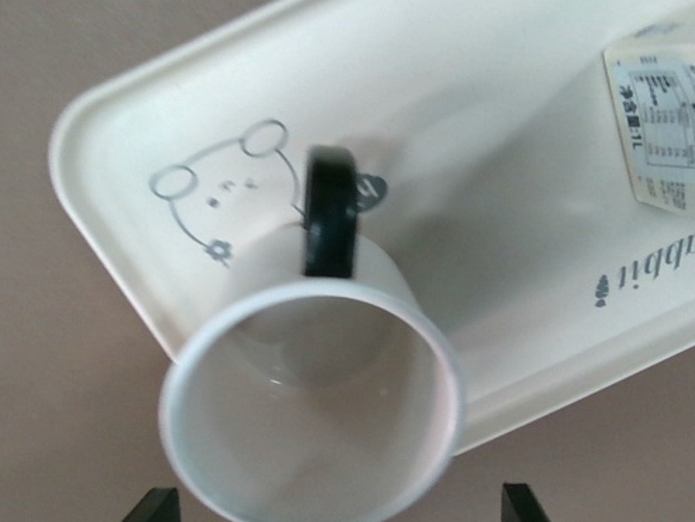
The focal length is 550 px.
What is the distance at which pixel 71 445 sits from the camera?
0.263m

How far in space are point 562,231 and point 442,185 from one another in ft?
0.207

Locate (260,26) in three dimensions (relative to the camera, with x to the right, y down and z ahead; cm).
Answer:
(-3.2, -8.9, 21.3)

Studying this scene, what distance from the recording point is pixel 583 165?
0.241 metres

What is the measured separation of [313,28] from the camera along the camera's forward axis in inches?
8.43

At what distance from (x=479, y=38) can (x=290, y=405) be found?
0.175m

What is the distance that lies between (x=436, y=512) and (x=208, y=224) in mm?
201

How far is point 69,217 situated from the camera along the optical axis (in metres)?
0.231

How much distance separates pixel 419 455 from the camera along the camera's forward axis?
0.192 m

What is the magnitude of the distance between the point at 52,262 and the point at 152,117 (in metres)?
0.076

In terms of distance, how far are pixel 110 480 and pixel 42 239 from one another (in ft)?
0.409

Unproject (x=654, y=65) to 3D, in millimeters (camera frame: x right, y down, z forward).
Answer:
(114, -72, 198)

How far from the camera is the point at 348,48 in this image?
0.217 meters

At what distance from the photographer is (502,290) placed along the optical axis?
25.7cm

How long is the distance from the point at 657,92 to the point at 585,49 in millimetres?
37

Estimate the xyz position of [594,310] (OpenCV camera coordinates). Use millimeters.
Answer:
(124, 25, 265)

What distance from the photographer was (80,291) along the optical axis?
24.1cm

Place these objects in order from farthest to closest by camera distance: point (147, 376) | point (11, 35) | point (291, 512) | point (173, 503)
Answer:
point (147, 376) → point (11, 35) → point (291, 512) → point (173, 503)

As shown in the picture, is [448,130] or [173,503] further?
[448,130]

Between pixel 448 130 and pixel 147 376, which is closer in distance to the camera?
pixel 448 130

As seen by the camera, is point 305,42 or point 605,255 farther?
point 605,255

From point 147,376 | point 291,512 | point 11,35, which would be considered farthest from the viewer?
point 147,376

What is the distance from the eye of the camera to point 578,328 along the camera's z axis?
268 millimetres
